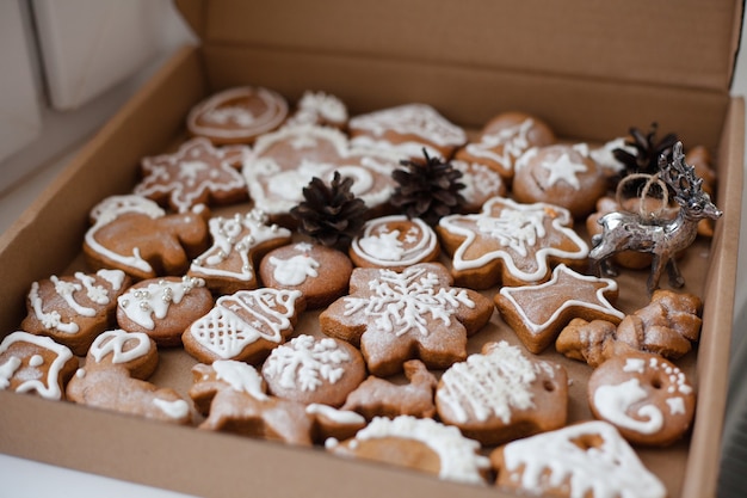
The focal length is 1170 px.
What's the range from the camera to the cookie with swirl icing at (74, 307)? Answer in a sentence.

The estimated depth of the cookie with swirl icing at (74, 307) from the camera is 0.573 m.

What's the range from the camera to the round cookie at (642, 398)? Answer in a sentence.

The estimated depth of the round cookie at (642, 398) from the camera is 0.521 m.

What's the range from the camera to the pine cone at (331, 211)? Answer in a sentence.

The estimated depth of the pine cone at (331, 211) from the camera is 0.607 m.

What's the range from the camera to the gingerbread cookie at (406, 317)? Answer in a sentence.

The estimated depth of the gingerbread cookie at (406, 317) from the camera is 0.562 m.

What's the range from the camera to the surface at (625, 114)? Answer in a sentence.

The estimated depth of the surface at (625, 114) from the camera is 0.702 m.

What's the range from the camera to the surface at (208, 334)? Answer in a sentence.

The estimated depth of the surface at (208, 334) from the camera is 0.558 m.

